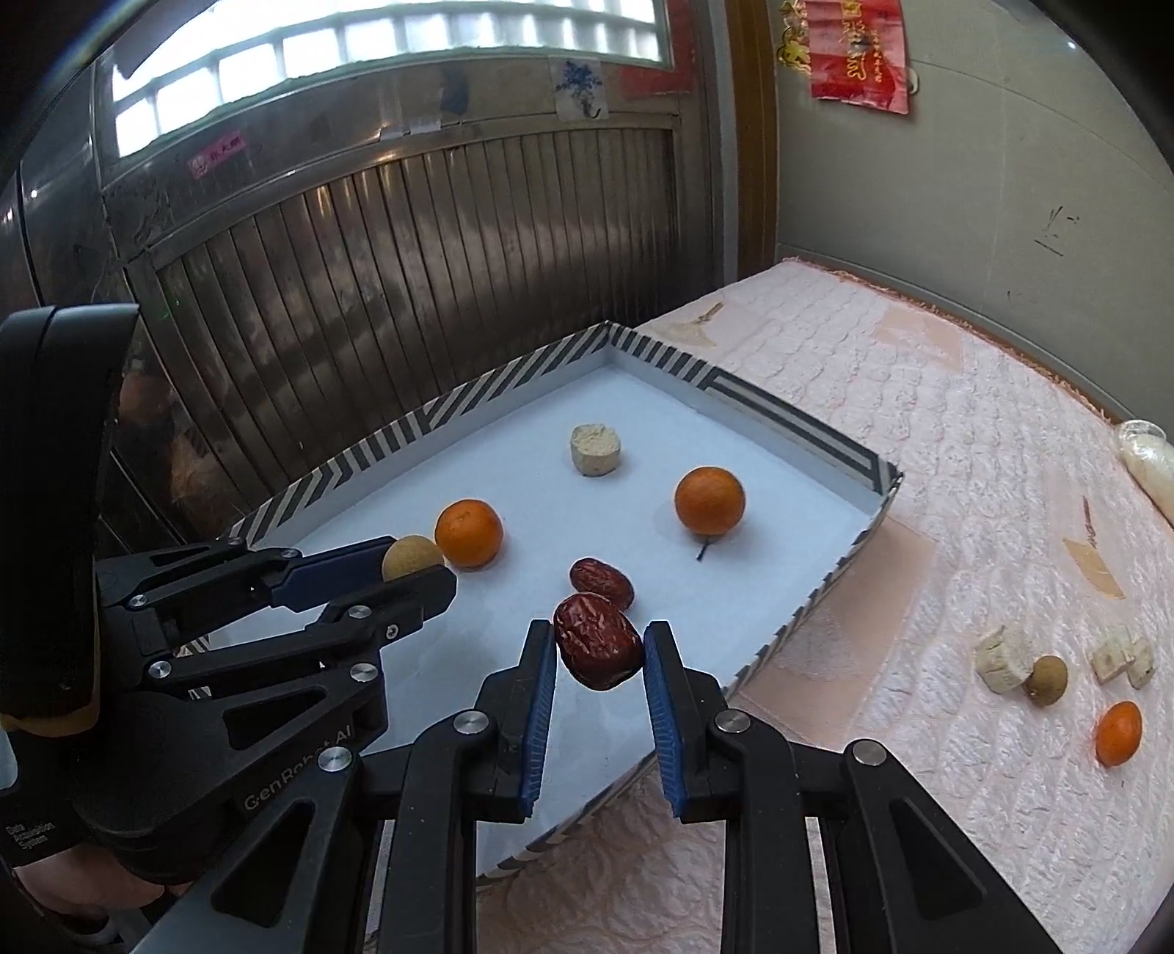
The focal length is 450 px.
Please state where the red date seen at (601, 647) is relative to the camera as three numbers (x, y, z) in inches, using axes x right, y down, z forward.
(0.1, 1.3, 4.4)
